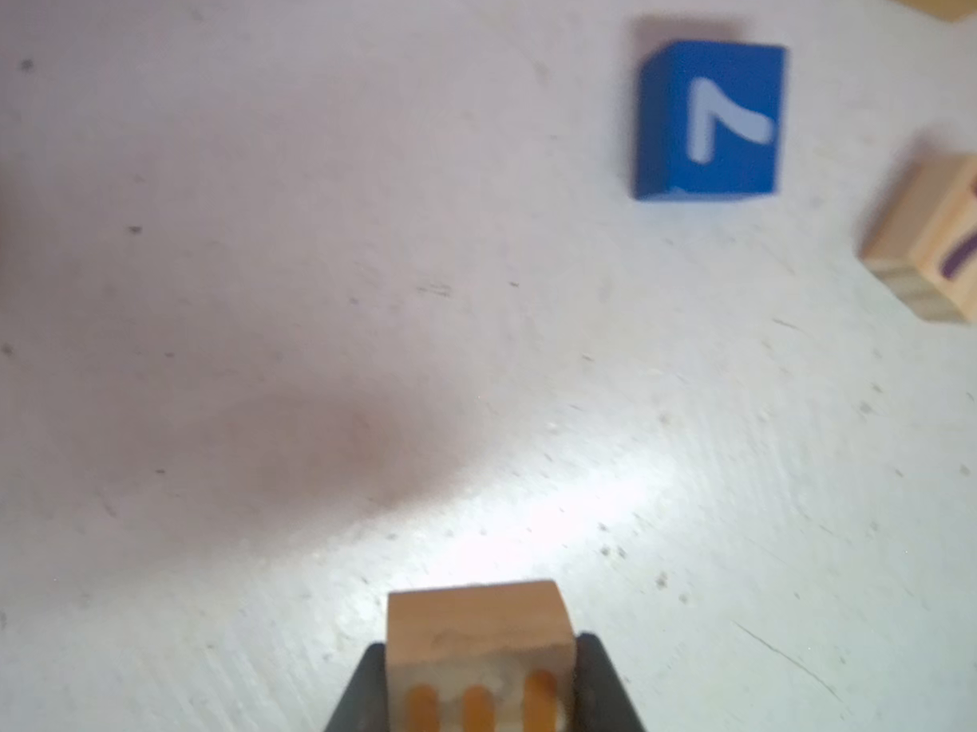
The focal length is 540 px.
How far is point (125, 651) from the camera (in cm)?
12.9
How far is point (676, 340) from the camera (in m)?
0.14
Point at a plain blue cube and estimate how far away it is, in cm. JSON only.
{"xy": [713, 86], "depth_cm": 11.7}
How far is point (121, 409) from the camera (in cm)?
12.0
